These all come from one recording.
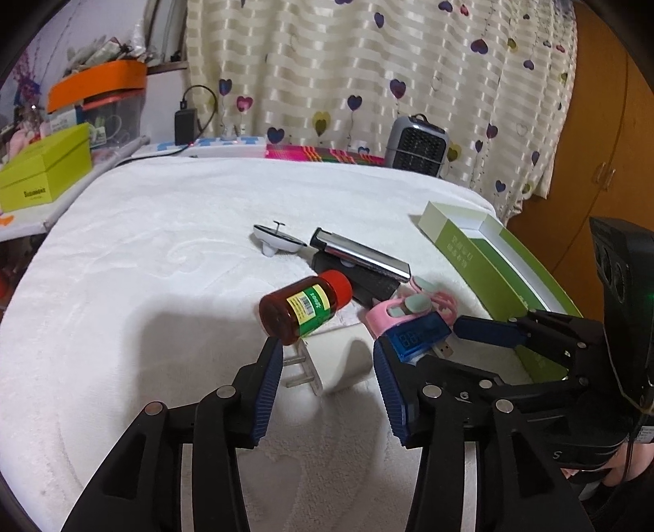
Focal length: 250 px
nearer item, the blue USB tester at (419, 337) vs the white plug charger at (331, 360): The white plug charger
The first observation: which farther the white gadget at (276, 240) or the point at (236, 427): The white gadget at (276, 240)
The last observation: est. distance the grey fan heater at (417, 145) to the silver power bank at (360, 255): 351 mm
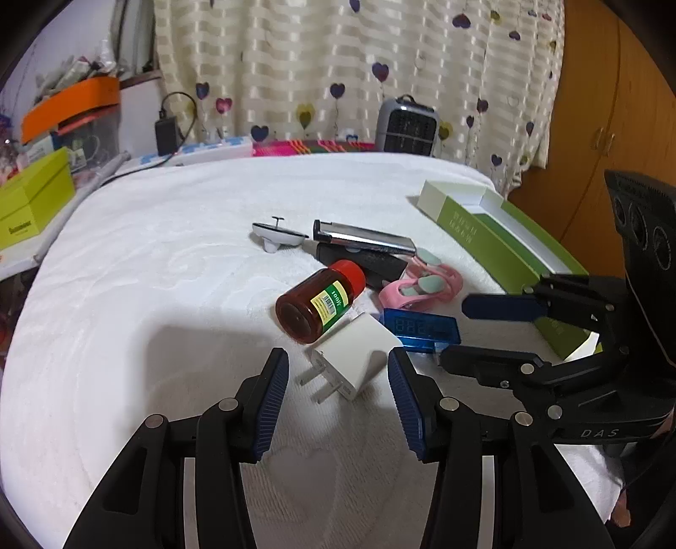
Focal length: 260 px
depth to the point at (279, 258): 197 mm
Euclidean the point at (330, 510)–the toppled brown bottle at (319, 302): 105 mm
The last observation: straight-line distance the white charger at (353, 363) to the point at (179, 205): 242 mm
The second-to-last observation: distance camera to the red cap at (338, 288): 156 mm
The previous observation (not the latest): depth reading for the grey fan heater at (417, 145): 402 mm
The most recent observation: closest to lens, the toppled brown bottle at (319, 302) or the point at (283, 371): The point at (283, 371)
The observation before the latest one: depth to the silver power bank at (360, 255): 179 mm
